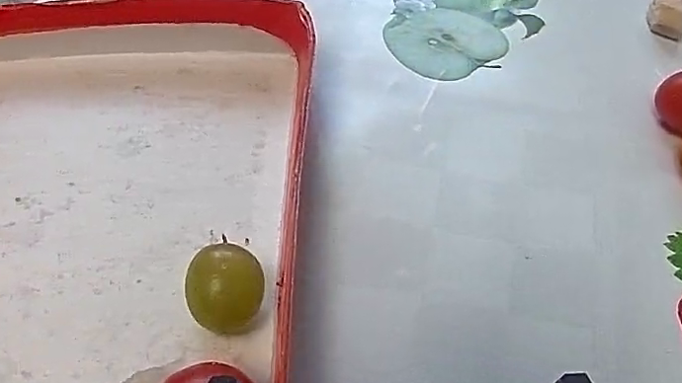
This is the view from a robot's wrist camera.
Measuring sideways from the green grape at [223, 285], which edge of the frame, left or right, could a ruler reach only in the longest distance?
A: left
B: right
B
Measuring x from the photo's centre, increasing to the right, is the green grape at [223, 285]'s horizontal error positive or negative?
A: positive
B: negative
B
